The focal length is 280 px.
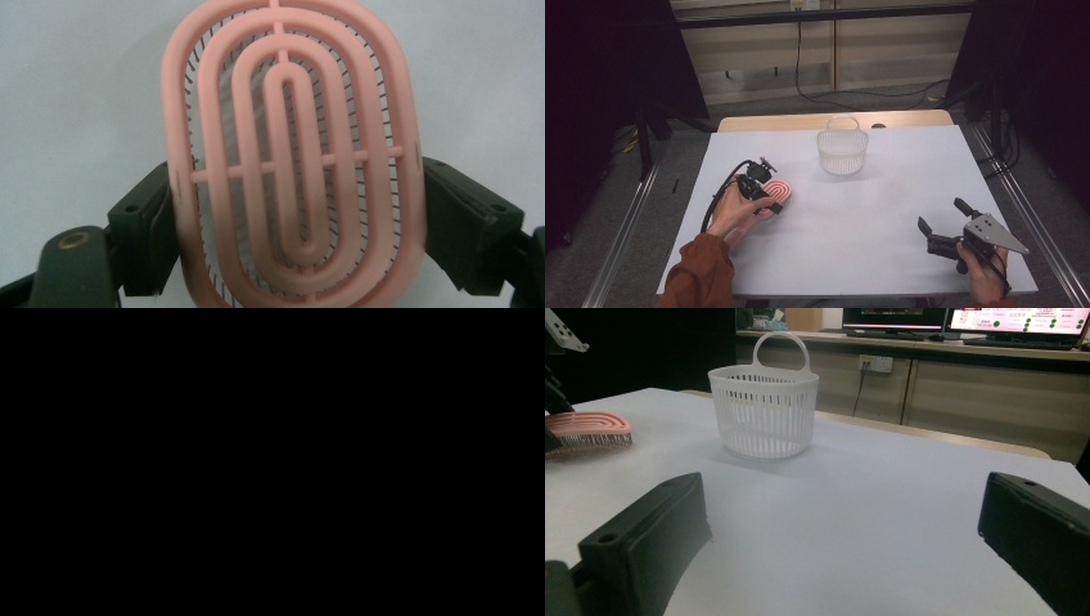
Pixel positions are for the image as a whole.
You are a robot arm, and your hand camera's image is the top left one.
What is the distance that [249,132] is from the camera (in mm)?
71

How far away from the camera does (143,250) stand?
0.207ft

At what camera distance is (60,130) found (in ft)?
0.359

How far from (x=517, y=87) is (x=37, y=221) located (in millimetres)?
217

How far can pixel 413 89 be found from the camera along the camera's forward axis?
126mm

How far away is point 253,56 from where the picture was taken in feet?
0.242

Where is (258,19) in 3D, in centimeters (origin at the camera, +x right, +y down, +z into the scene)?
(-0.4, -3.7, 7.7)

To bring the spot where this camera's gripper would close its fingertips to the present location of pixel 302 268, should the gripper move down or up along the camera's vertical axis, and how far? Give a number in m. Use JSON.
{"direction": "down", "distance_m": 0.024}

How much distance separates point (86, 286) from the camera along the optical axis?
50 millimetres

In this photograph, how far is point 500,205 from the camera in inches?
2.48

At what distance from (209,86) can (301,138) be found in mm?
27

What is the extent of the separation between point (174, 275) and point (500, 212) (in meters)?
0.101

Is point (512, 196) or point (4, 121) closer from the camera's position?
point (4, 121)

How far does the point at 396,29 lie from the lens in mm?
125

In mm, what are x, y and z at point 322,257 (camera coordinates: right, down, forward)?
(13, 28, 75)

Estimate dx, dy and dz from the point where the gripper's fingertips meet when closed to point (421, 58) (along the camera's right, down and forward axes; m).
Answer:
(0.058, -0.051, 0.013)

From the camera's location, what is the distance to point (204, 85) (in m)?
0.070

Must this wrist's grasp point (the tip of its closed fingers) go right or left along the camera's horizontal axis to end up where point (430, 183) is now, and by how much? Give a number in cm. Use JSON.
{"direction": "right", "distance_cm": 3.4}

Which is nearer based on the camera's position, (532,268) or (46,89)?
(532,268)

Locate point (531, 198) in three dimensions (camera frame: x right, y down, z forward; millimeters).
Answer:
(122, 21, 130)

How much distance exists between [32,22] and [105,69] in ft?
0.105

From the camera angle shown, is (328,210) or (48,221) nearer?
(328,210)

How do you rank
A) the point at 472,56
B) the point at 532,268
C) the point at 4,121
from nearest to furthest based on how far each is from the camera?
the point at 532,268 → the point at 4,121 → the point at 472,56

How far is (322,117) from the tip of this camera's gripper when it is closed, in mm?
38

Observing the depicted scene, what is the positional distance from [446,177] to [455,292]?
86mm

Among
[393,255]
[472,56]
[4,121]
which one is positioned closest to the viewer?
[393,255]

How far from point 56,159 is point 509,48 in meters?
0.206
